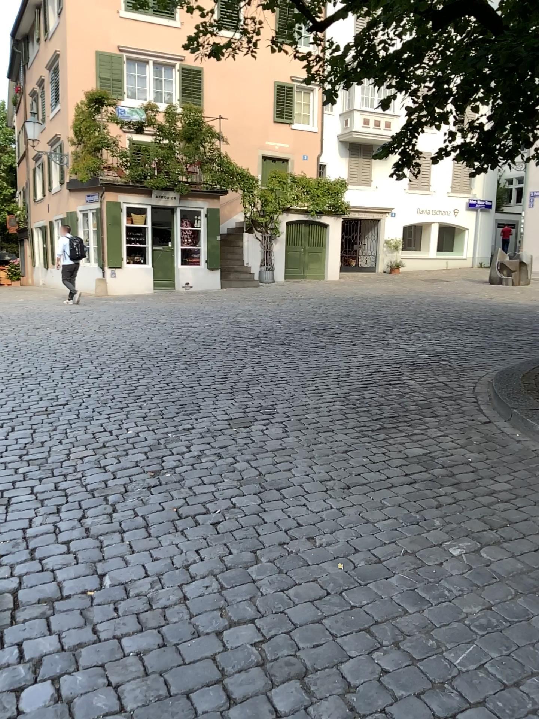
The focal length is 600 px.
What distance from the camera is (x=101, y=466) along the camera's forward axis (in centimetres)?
387

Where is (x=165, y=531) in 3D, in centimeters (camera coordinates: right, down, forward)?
(-53, 88, 301)

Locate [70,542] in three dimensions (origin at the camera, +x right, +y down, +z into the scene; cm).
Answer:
(-98, 90, 291)

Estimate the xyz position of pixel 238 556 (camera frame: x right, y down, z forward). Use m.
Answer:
(-0.15, 0.92, 2.76)

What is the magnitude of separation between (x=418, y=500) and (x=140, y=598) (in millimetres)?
1647

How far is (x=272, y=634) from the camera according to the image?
2.21 meters

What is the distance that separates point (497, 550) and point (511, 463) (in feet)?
4.11

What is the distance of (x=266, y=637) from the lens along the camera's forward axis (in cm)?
220

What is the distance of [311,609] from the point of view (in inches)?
92.8

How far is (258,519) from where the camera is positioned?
123 inches

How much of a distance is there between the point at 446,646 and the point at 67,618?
4.73ft

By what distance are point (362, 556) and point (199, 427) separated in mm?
2138

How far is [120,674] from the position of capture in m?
2.02

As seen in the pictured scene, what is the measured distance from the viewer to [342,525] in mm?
3053

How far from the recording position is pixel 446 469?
12.5ft

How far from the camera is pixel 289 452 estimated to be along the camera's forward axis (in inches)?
161
